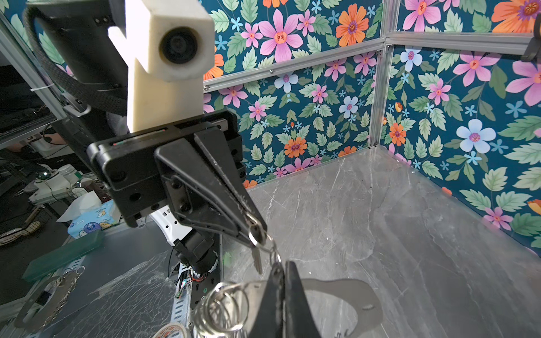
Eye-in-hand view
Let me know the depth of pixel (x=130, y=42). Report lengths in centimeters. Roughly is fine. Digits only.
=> 9
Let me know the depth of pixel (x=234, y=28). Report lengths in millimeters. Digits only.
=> 556
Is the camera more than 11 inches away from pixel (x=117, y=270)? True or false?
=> true
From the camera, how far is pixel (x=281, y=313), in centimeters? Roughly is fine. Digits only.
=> 6
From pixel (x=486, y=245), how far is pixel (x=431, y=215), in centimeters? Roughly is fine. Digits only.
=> 12
